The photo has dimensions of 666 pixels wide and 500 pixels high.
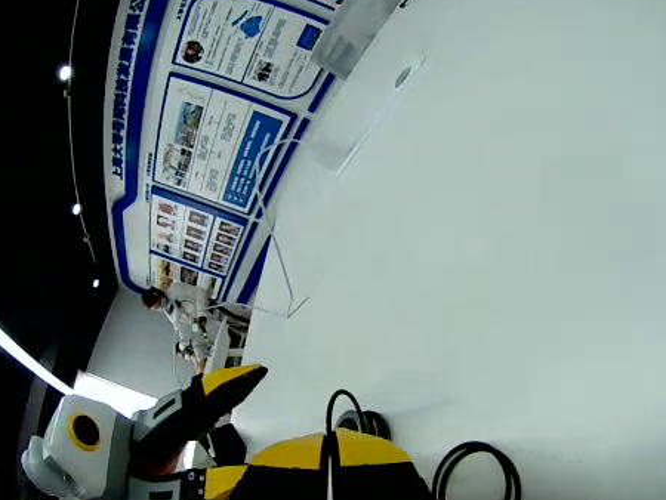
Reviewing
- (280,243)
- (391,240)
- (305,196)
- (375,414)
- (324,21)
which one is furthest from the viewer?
(324,21)

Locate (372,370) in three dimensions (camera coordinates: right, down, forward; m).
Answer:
(0.028, 0.085, 0.208)

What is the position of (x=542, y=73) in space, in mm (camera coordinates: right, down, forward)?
(132, -118, 143)

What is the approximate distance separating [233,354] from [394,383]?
80.45 inches

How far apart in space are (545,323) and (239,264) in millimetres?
3541

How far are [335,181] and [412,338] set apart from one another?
388 millimetres

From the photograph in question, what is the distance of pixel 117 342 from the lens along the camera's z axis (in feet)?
11.224

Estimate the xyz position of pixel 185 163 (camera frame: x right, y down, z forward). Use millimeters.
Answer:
(-1281, -790, 2473)

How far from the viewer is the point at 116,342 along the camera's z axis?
341.3 cm

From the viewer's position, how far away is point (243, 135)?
2.288 m

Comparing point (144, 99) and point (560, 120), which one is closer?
point (560, 120)

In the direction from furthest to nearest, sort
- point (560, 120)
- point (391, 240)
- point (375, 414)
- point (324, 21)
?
point (324, 21)
point (391, 240)
point (375, 414)
point (560, 120)

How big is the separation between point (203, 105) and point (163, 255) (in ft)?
6.591

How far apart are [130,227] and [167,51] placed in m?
2.095

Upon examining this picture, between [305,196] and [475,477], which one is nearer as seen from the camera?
[475,477]

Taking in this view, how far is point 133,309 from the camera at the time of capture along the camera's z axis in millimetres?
3762

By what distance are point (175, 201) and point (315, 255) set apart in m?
2.823

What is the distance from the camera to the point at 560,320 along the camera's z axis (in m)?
0.097

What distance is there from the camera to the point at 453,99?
0.799 feet

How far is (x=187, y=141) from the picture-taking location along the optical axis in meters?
2.302

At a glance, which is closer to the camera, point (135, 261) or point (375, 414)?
point (375, 414)

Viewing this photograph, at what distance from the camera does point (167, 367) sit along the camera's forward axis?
353.4cm

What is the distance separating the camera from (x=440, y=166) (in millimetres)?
230
